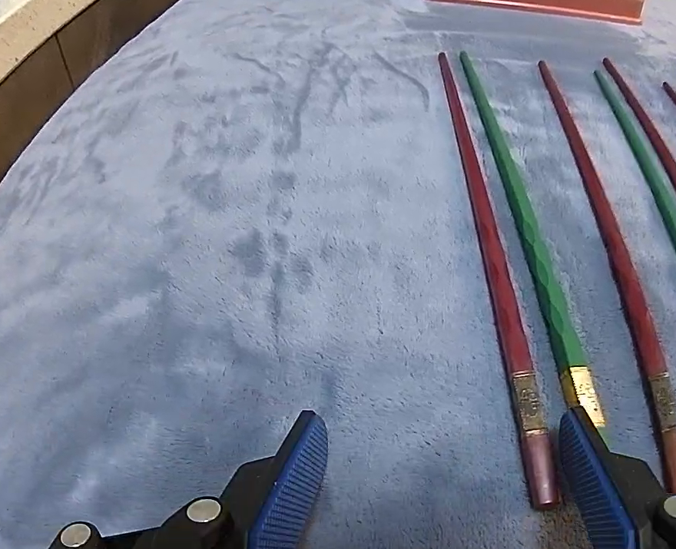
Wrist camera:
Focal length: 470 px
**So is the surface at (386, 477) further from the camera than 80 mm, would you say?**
yes

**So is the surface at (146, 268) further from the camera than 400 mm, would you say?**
no

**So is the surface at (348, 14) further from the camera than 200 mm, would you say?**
yes

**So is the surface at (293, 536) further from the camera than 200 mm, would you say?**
no

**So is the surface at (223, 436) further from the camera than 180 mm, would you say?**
no

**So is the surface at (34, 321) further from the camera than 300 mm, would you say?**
no

